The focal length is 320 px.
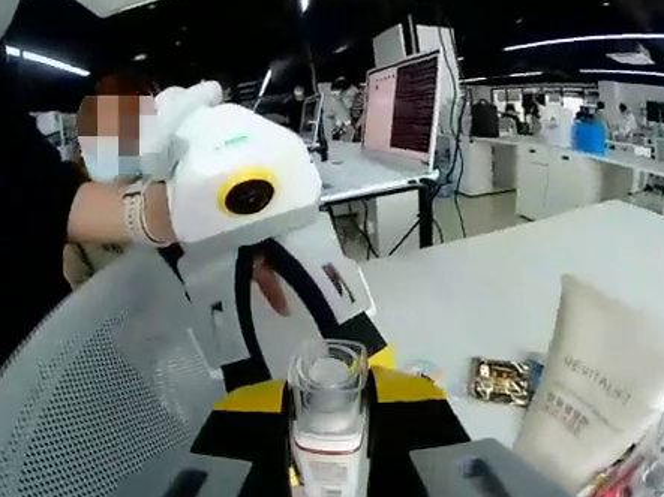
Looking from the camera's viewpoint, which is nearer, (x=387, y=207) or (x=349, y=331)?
(x=349, y=331)

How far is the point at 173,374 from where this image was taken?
26.2 cm

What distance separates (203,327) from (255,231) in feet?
0.18

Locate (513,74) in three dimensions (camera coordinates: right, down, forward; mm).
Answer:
(2963, -2799, 3930)

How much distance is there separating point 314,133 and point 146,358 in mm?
1318

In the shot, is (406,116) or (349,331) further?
(406,116)

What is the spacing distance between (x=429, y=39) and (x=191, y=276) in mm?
4756

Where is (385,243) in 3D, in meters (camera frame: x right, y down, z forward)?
(0.372, -0.035, 2.160)

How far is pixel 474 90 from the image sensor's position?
4320 millimetres

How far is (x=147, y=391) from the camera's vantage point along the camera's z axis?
226 millimetres

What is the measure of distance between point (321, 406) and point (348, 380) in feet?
0.05

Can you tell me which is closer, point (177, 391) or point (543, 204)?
point (177, 391)

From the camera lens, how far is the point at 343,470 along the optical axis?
98 mm

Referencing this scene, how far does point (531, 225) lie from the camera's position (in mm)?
621

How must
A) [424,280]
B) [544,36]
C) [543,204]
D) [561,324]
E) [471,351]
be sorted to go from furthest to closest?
[544,36], [543,204], [424,280], [471,351], [561,324]

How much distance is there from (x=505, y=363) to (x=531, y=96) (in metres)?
5.41

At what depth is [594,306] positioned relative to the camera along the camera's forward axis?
0.242 ft

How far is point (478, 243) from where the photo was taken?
0.57 metres

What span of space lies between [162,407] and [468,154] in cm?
365.5

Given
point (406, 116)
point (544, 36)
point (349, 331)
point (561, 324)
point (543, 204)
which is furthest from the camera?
point (544, 36)

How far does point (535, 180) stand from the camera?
2390mm

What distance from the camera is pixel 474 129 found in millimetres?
3152

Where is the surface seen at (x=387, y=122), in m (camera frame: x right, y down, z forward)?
(0.128, -0.291, 0.679)
